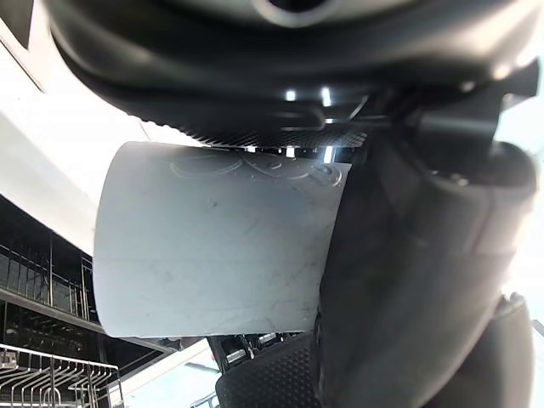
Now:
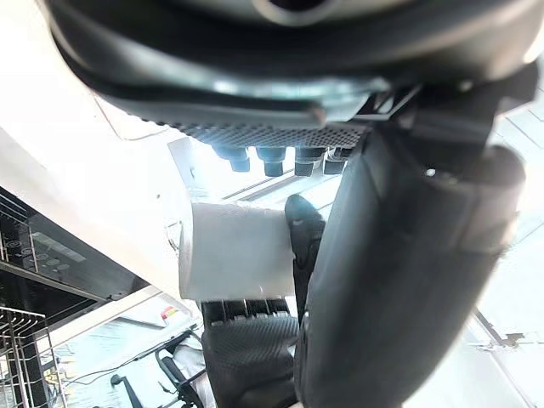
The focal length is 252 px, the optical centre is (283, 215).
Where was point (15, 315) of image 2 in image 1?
[93, 368]
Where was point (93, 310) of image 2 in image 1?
[160, 361]
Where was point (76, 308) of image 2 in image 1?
[145, 359]
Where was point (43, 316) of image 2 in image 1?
[116, 368]
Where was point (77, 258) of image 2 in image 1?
hidden
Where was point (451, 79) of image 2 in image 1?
on the gripper
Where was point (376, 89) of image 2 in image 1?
on the gripper
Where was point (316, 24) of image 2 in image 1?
on the gripper
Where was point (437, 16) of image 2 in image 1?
on the gripper
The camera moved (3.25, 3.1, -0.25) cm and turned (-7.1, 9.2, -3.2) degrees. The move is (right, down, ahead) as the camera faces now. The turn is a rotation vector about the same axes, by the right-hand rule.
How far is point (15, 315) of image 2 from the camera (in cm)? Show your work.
Same point in image 1: (93, 368)
Lens distortion: too large to triangulate
Depth ≈ 44.3 cm
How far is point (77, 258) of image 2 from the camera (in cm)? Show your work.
Same point in image 1: hidden, so can't triangulate
Depth ≈ 40.0 cm
